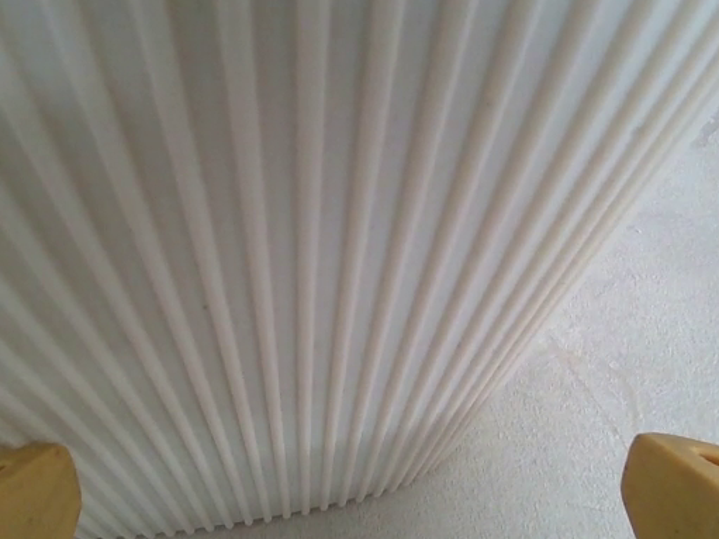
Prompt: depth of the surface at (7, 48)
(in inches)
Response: 1.7 inches

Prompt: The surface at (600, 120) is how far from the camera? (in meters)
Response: 0.065 meters

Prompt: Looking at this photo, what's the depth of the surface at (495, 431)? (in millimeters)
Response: 176 millimeters

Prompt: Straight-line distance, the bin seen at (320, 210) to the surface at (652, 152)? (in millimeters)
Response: 46 millimeters

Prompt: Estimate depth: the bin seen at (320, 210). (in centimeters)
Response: 6.5 centimeters

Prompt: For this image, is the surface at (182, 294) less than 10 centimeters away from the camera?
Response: Yes

